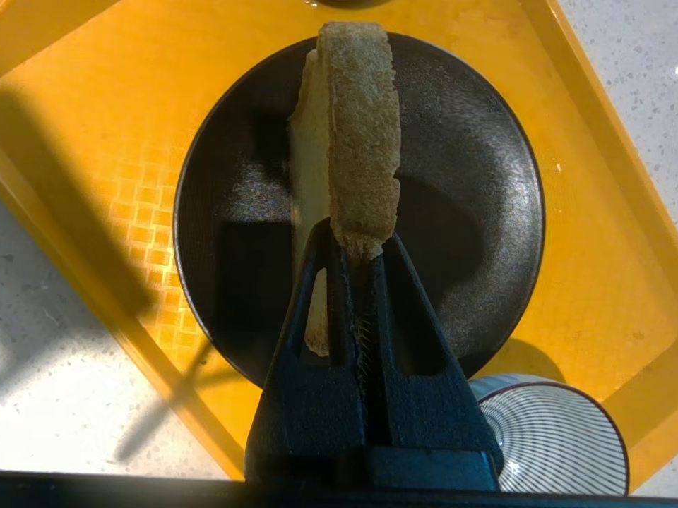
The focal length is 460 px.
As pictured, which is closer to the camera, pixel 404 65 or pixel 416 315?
pixel 416 315

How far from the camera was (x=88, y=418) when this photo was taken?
0.225 m

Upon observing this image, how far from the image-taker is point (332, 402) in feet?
0.264

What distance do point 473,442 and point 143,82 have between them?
0.694ft

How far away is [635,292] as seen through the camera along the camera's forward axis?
11.52 inches

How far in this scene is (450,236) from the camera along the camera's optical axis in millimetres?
248

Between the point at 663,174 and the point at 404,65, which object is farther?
the point at 663,174

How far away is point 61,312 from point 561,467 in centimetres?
28.6

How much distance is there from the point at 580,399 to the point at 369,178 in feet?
0.635

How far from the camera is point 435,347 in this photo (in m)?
0.091

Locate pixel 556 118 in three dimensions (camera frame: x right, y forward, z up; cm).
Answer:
(12.4, 27.0, 7.8)

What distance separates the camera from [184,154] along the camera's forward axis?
0.219m

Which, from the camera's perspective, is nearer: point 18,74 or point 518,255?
point 18,74

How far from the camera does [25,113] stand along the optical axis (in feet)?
0.666

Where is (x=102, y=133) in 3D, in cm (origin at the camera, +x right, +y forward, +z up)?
(-11.4, 21.0, 5.8)

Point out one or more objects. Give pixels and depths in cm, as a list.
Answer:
- yellow tray (87, 106): 20.8 cm
- bread (363, 141): 10.6 cm
- black plate (475, 212): 24.9 cm
- blue-striped bowl (552, 437): 26.6 cm

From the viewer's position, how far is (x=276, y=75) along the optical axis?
0.213 metres

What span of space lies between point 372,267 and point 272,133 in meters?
0.130
